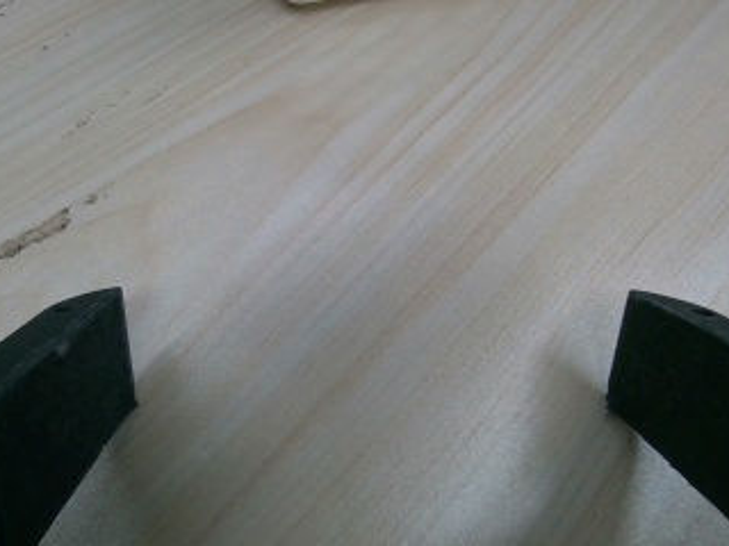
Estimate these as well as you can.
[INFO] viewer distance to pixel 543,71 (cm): 14.3
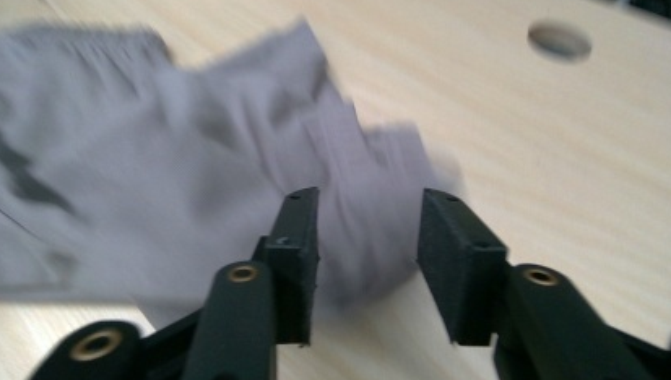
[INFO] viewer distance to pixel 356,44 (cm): 27.6
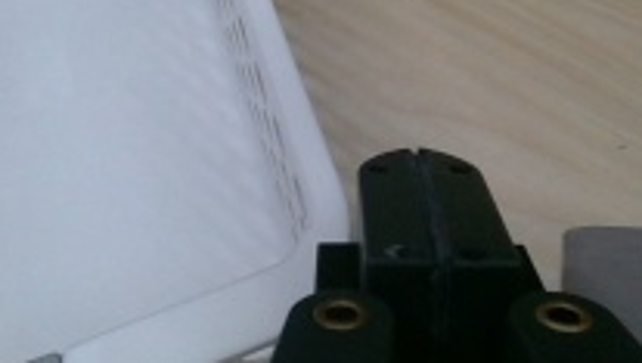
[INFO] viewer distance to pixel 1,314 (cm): 18.6
